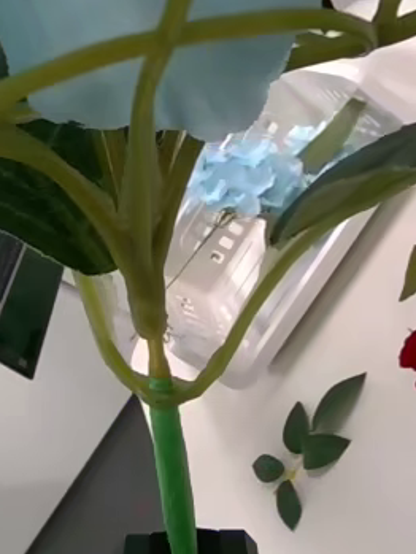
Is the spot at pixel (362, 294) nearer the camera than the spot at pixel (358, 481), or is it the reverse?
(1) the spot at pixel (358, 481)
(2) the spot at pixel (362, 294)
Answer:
(1)
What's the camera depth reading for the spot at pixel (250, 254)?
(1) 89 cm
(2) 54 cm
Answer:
(1)
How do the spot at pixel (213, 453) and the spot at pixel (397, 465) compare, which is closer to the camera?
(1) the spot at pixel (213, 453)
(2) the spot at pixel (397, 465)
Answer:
(2)
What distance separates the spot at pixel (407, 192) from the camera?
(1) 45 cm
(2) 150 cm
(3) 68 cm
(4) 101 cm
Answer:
(3)
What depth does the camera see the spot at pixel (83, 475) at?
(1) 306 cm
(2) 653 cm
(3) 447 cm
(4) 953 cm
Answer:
(1)
